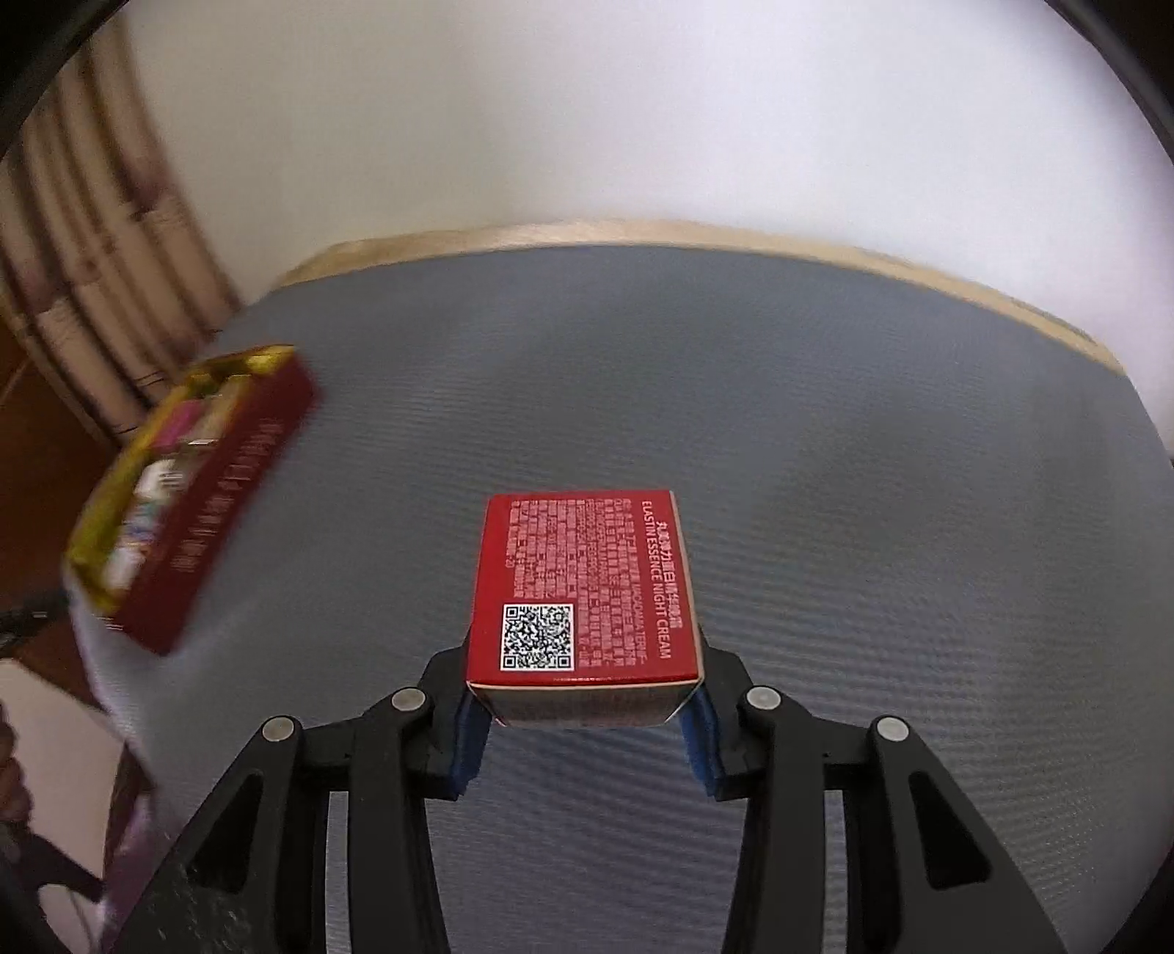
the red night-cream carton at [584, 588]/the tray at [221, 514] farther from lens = tray
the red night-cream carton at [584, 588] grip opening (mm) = 45
